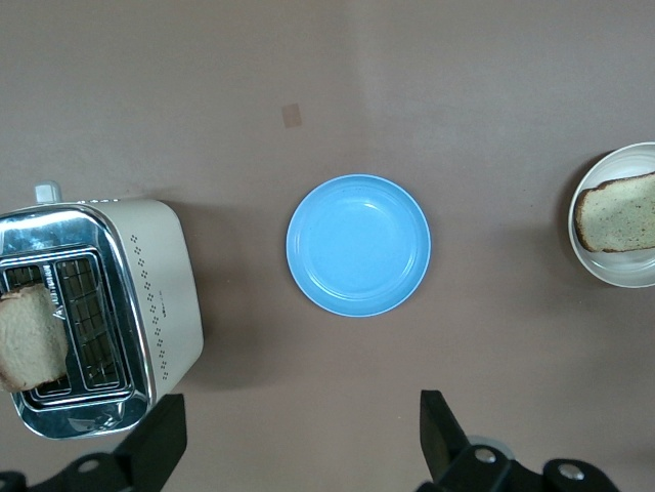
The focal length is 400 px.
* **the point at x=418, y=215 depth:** 541 mm
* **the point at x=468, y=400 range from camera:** 602 mm
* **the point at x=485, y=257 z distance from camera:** 568 mm
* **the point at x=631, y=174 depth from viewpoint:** 539 mm
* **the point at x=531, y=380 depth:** 596 mm
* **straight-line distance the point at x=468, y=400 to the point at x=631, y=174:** 394 mm
